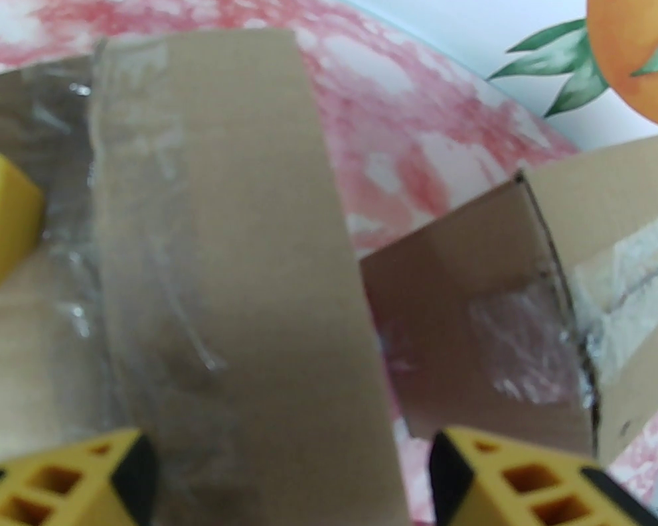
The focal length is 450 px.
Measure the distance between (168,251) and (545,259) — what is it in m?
0.127

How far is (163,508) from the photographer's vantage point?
0.091m

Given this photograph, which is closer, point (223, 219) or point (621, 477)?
point (223, 219)

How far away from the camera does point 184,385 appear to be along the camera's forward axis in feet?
0.328

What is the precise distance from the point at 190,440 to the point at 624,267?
0.176 meters

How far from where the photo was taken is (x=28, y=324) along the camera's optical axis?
0.310 ft

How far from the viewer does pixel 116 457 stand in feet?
0.237

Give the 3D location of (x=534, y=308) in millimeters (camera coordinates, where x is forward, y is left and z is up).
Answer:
(157, -80, -18)

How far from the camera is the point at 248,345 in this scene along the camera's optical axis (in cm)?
10.6

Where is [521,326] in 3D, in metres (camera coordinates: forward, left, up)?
(0.165, -0.079, -0.026)

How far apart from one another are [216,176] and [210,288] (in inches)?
1.17

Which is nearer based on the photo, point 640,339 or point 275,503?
point 275,503

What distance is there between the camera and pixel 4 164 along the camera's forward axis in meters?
0.072

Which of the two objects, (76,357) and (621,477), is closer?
(76,357)

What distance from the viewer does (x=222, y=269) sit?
10.8cm

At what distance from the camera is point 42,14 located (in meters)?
0.269

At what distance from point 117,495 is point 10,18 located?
1.304 ft

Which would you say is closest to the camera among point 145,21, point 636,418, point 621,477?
point 636,418

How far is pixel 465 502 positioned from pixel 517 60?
429 mm

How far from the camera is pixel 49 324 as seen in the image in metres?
0.096

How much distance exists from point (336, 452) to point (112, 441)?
0.181 feet

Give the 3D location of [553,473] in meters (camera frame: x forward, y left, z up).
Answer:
(0.068, -0.043, -0.040)

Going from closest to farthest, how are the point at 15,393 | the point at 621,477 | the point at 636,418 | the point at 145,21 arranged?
the point at 15,393, the point at 636,418, the point at 145,21, the point at 621,477
